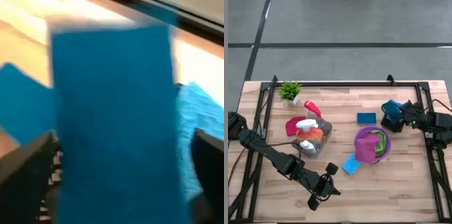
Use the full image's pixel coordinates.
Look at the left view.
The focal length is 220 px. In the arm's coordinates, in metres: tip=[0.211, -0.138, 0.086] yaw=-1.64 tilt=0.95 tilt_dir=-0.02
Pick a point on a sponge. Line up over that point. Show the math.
Sponge: pixel (113, 114)
Spot straight below the gripper: (126, 144)
Gap right in the image ≈ -0.006 m
Gap up in the image ≈ 0.008 m
Image right, in the arm's axes = (cos(yaw), sin(yaw)) = (cos(-1.64), sin(-1.64)) = (-0.069, -0.998)
Image up, in the arm's axes = (-sin(yaw), cos(yaw)) = (0.998, -0.069)
Move = gap right × image right + gap up × image up = -0.006 × (-0.069, -0.998) + 0.008 × (0.998, -0.069) = (0.008, 0.005) m
New position = tip + move = (0.211, -0.138) + (0.008, 0.005) = (0.219, -0.133) m
Distance to move = √(0.008² + 0.005²) = 0.009 m
Lined up before the move (within 0.02 m)? 0.009 < 0.02, so yes
